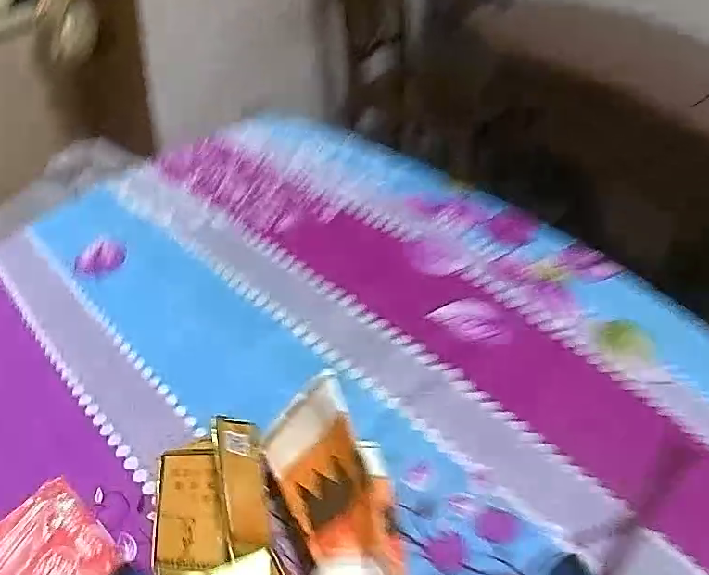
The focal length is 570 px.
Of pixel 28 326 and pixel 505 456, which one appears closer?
pixel 505 456

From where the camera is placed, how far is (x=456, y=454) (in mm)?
254

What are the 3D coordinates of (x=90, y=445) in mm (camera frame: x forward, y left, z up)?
(249, 130, -72)

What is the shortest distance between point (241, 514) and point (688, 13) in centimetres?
195.1

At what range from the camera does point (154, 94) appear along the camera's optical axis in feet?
4.291

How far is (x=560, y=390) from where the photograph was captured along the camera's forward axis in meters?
0.288

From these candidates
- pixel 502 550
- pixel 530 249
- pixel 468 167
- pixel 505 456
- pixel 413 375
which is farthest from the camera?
pixel 468 167

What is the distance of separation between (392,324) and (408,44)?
66.09 inches

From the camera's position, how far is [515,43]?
86.5 cm

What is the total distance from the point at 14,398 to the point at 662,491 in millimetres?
347

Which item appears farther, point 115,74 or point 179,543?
point 115,74

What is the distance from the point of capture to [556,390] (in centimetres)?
28.8

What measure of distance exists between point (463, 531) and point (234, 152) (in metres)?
0.379

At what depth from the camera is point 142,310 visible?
324mm

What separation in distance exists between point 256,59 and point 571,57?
0.947m

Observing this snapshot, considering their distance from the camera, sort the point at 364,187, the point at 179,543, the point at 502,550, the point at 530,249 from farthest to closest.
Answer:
the point at 364,187 > the point at 530,249 > the point at 502,550 > the point at 179,543

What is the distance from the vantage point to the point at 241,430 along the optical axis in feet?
0.723

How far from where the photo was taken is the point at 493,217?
41.8cm

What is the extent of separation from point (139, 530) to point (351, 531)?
99 mm

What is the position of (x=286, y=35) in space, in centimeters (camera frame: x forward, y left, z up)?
(154.3, 18.9, 74.8)

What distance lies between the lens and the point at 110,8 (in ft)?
3.808

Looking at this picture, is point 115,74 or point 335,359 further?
point 115,74

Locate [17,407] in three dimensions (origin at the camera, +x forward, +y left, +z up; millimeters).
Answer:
(266, 184, -56)
